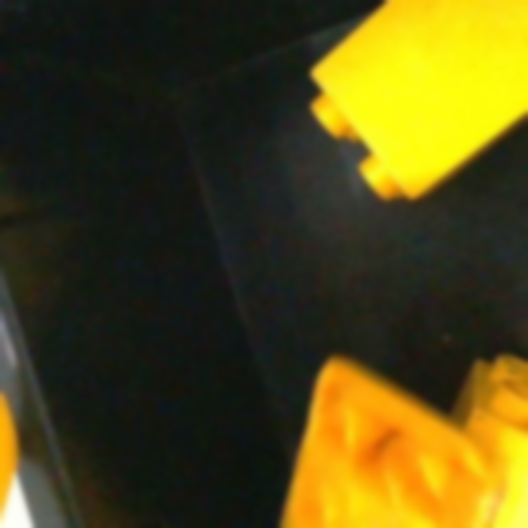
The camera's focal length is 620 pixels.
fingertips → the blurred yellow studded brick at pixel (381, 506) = 34 millimeters.
